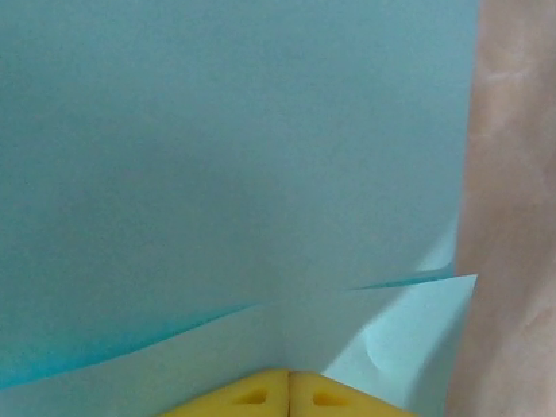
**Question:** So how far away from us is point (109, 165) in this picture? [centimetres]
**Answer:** Around 6.8 centimetres.

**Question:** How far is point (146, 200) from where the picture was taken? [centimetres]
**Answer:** Point (146, 200) sits about 7.2 centimetres away.

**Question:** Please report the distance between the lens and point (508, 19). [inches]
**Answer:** It's roughly 4.9 inches from the lens.

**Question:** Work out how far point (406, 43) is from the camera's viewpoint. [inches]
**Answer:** Approximately 4.0 inches.

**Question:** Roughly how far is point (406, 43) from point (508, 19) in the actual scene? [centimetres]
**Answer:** The distance is about 3.9 centimetres.

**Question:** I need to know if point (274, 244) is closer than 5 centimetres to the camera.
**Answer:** no

